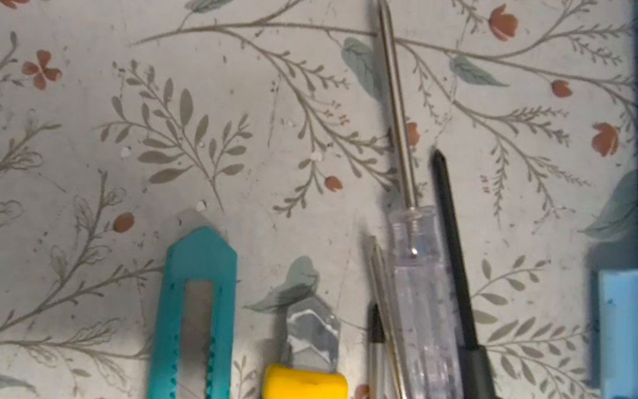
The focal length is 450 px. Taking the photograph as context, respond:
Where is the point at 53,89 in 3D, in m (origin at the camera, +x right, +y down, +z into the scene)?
(-0.091, -0.036, 0.143)

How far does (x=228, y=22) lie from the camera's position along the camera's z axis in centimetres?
16.1

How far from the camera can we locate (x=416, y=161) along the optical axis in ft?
0.581

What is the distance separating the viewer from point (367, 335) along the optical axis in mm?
168

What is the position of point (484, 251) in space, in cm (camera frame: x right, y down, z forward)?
(5.8, 1.9, 18.2)

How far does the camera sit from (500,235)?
184 mm

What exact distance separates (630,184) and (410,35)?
0.099 metres

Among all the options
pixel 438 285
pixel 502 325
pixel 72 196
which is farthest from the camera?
pixel 502 325

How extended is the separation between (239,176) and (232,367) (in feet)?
0.210

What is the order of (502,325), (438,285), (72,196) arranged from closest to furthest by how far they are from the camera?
(72,196), (438,285), (502,325)

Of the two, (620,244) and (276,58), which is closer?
(276,58)

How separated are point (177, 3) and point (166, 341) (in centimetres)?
10.9

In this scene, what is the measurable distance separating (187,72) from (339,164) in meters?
0.062

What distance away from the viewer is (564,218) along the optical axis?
0.627 feet

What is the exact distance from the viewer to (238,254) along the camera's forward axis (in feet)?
0.514

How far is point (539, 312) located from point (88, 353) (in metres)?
0.166

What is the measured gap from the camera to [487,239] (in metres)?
0.183

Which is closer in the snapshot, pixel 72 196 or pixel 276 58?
pixel 72 196

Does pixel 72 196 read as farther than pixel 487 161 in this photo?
No

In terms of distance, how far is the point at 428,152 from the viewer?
0.179 metres

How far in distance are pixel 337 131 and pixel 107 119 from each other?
81 mm

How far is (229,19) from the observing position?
162 mm

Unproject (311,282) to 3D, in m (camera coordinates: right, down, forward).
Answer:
(-0.004, 0.028, 0.164)
